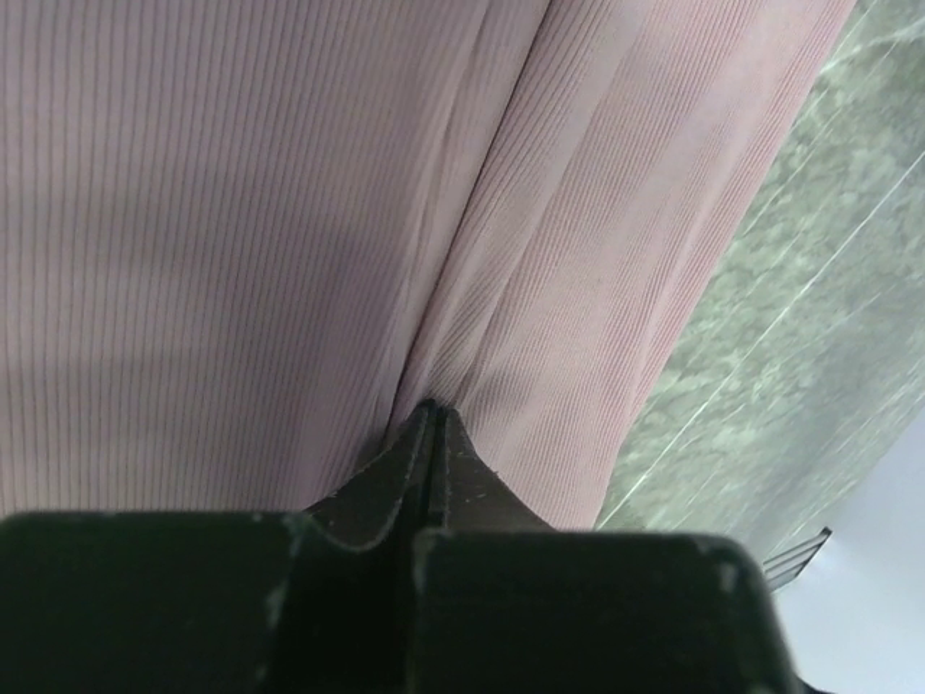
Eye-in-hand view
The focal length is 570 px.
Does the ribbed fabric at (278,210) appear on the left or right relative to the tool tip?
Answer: left
